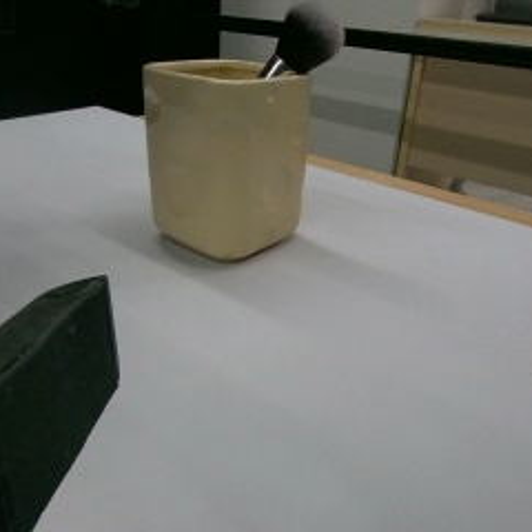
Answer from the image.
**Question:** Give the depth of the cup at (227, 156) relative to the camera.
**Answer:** 26.2 cm

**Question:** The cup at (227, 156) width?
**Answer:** 9.8 cm

